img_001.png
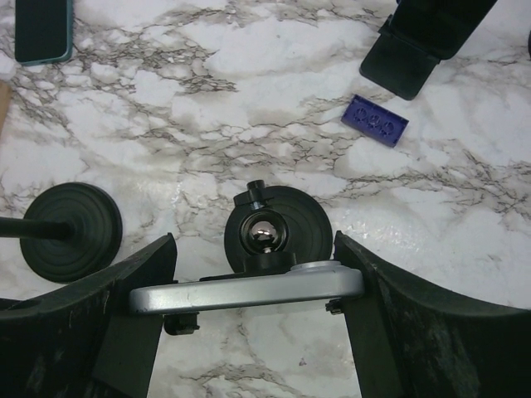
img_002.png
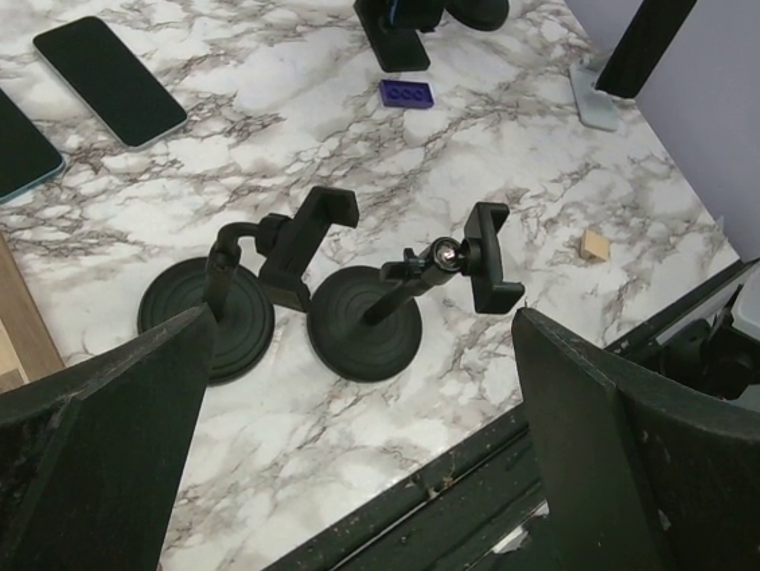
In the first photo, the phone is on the left.
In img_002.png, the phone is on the left.
